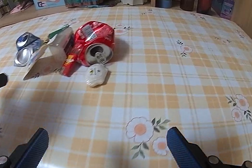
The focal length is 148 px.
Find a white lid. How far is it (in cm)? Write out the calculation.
Position in the image: (96, 77)
Endpoints: (86, 71), (105, 79)
Apparent size = √((105 - 86)² + (79 - 71)²) = 21 px
True size ≈ 3.7 cm
Distance = focal length × true size / apparent size = 148 × 3.7 / 21 = 26.1 cm
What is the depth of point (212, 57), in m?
0.280
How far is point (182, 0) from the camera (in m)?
0.522
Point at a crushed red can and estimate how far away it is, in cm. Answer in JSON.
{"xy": [94, 40], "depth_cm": 25.8}
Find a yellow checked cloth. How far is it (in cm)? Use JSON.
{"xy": [179, 83], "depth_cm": 24.1}
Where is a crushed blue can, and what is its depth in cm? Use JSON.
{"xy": [26, 48], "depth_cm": 32.2}
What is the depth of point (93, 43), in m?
0.251
